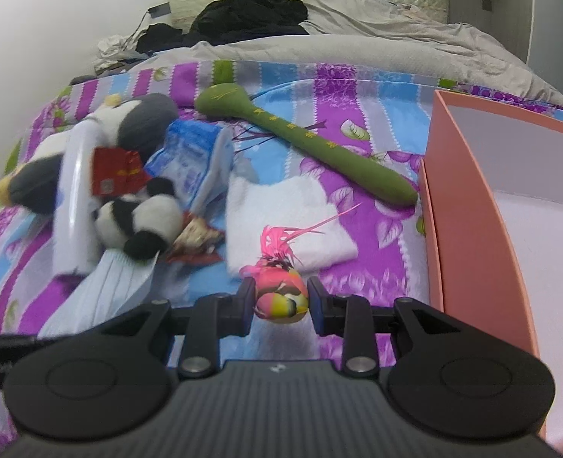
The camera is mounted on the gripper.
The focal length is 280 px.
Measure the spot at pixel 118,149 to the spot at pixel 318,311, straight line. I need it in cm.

30.9 cm

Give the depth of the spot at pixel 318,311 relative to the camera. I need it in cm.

11.3 cm

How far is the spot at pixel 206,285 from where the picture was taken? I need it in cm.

23.4 cm

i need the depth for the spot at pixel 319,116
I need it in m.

0.427 m

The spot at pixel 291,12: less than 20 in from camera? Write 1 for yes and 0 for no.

0

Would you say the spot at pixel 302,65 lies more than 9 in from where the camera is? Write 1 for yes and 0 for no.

1

